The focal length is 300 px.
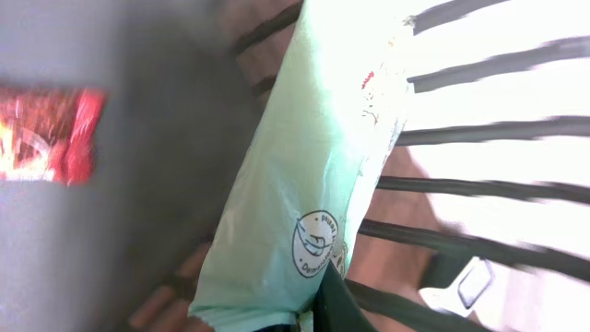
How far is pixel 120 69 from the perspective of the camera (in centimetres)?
19.4

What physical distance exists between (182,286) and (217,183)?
0.080m

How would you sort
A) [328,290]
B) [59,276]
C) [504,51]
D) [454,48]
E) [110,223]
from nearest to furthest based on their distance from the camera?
[328,290] → [59,276] → [110,223] → [504,51] → [454,48]

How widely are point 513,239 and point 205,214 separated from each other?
55.4cm

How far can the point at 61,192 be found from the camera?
16.5 cm

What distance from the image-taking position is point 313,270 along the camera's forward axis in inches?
2.73

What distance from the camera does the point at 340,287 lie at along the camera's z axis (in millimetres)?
71

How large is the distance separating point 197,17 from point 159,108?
0.078 meters

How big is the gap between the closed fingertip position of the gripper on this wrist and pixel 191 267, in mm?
127

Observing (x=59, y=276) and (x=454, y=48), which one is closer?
(x=59, y=276)

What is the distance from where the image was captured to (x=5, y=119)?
147 mm

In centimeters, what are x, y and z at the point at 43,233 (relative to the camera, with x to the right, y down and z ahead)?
(-13.5, 3.6, 15.8)

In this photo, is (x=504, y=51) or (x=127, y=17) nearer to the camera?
(x=127, y=17)

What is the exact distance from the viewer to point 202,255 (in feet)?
0.669

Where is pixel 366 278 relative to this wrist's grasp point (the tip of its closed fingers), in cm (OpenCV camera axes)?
(10.1, 12.7, 33.3)

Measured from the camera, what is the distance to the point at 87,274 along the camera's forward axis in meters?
0.170

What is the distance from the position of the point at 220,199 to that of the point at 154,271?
68 mm

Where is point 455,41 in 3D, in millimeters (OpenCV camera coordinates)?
(206, -163, 385)

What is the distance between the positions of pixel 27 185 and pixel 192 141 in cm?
9.8

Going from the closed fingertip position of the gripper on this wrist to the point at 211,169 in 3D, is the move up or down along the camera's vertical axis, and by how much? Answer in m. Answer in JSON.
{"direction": "up", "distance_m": 0.032}

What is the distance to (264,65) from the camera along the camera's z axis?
24.4cm

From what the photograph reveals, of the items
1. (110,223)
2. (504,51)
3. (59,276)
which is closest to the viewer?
(59,276)

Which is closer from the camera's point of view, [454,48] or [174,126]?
[174,126]

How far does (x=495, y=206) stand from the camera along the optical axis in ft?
1.667

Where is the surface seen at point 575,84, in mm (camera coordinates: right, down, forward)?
(324, -96, 345)

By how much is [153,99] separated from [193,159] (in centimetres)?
5.0

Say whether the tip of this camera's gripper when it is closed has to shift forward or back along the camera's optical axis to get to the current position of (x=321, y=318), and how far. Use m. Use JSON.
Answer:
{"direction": "back", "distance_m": 0.030}
